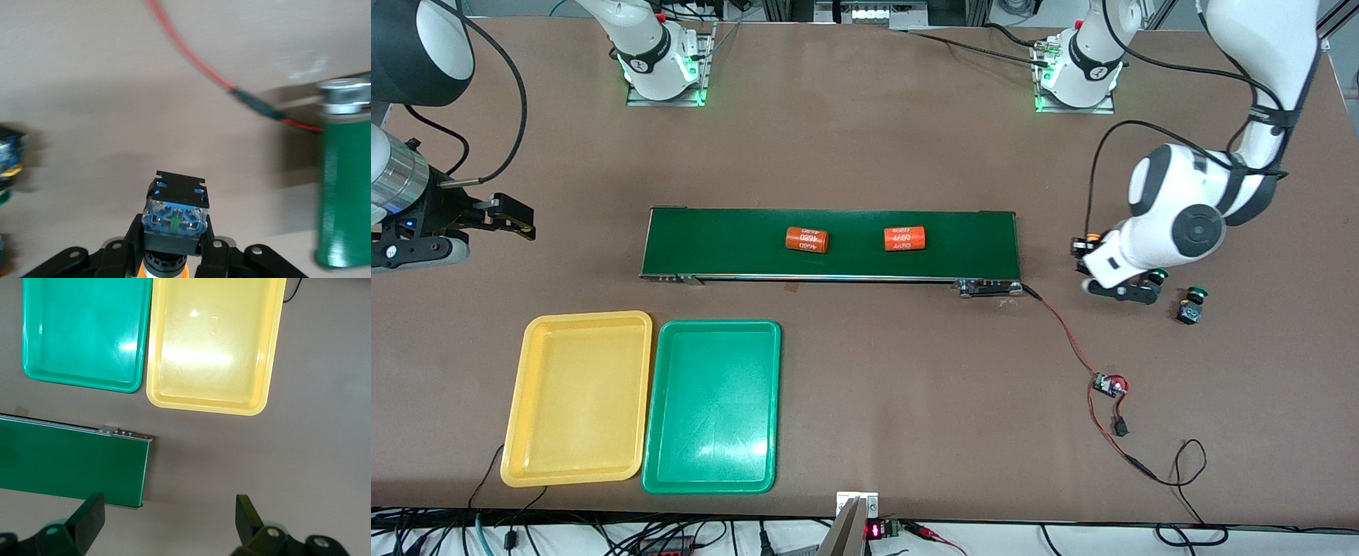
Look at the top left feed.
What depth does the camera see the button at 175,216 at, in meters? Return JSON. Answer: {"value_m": 0.123}
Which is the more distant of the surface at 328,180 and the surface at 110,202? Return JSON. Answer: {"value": "surface at 110,202"}
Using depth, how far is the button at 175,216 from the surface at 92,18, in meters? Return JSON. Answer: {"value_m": 0.175}
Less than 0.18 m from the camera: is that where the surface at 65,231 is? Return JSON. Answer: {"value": false}
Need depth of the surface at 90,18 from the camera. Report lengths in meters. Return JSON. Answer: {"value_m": 0.188}
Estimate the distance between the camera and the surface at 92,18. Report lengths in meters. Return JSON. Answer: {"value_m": 0.188}
